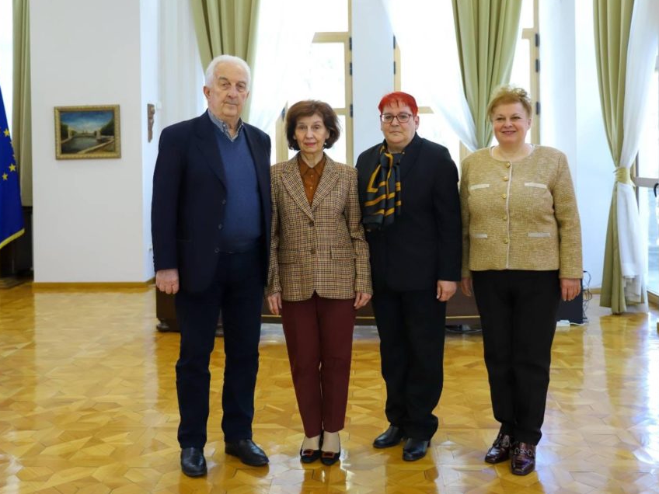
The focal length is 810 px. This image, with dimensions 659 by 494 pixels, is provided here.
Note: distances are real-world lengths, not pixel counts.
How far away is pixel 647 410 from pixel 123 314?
511cm

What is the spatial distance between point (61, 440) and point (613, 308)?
5090mm

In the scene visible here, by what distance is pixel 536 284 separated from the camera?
3396 millimetres

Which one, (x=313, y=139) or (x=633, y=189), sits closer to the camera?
(x=313, y=139)

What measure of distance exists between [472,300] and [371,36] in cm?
447

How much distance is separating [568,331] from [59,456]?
170 inches

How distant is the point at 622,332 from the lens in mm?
6557

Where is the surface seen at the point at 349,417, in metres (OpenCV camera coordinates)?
(0.11, 0.92, 4.37)

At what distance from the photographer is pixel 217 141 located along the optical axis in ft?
11.1

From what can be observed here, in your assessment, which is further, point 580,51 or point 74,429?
point 580,51

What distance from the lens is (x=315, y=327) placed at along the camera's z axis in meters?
3.51

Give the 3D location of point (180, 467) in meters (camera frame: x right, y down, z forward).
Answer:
(-0.65, 0.97, 3.59)

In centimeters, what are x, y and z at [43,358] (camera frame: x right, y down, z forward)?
(-208, 81, 598)

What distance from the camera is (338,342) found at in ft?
11.5

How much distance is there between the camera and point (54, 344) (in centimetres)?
650

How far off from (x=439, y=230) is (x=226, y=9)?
23.1 ft

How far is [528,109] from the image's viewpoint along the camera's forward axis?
340 cm

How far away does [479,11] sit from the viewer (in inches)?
372

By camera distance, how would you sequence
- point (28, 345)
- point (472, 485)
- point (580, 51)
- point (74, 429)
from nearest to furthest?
1. point (472, 485)
2. point (74, 429)
3. point (28, 345)
4. point (580, 51)

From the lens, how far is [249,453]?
3631mm

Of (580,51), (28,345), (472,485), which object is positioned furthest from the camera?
(580,51)

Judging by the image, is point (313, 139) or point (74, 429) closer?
point (313, 139)

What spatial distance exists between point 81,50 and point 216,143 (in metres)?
6.97
